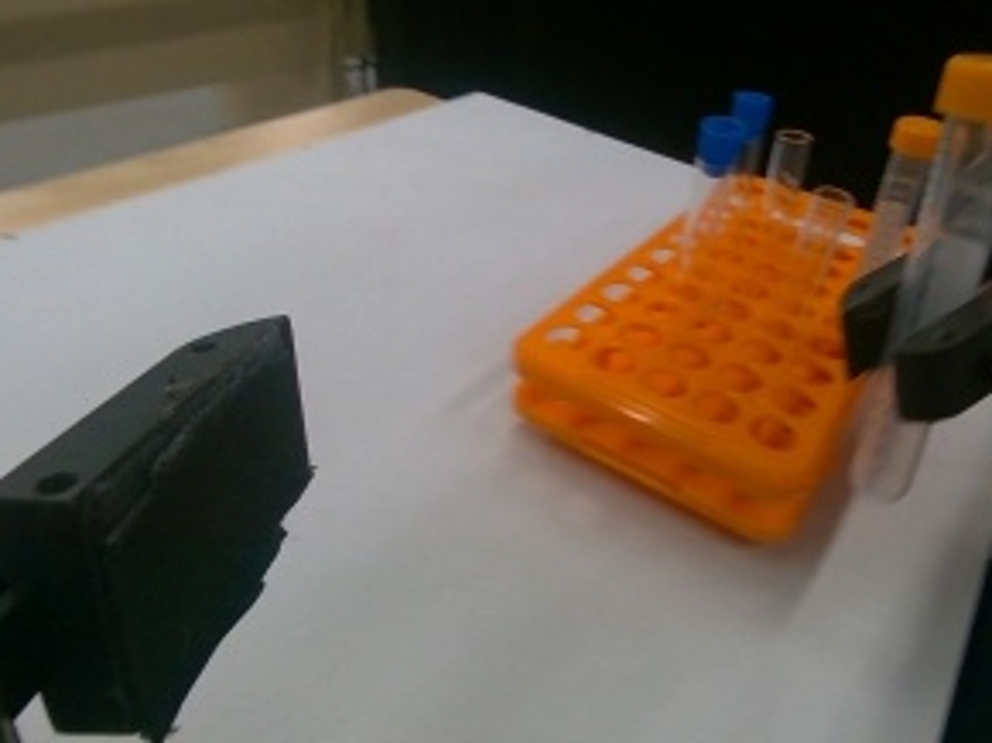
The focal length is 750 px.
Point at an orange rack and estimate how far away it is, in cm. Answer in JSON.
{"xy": [679, 368], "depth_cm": 29.5}
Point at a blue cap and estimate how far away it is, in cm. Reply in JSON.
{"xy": [720, 131], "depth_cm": 29.1}
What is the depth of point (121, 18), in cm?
145.4
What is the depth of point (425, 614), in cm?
24.8
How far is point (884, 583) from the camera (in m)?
0.28
